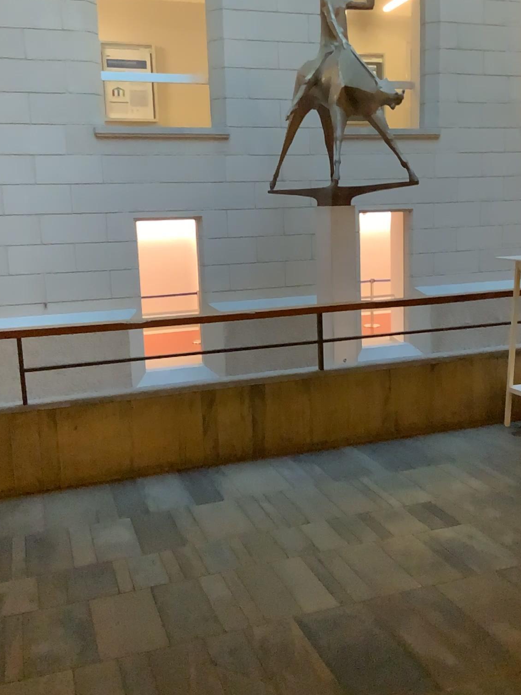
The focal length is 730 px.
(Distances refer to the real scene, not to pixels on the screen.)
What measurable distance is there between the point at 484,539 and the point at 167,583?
1.45 meters

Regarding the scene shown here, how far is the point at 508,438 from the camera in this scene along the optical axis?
4.80 meters

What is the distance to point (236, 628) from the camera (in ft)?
9.08

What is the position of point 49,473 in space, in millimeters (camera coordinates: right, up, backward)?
(-1209, -722, -4288)

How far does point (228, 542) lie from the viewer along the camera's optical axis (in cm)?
348

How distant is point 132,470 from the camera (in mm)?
4453

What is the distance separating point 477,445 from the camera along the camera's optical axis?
185 inches

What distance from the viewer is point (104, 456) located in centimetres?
439

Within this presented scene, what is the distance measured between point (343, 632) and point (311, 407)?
2172 millimetres

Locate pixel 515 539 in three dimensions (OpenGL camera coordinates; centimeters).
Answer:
(117, -88, -336)

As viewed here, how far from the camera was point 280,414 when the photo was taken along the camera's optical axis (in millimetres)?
4718

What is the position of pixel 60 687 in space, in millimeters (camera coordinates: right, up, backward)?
(-657, -1116, -2480)

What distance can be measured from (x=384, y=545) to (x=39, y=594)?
1503 mm

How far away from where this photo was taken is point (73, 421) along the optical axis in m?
4.32

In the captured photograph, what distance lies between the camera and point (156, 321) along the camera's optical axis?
4527 millimetres
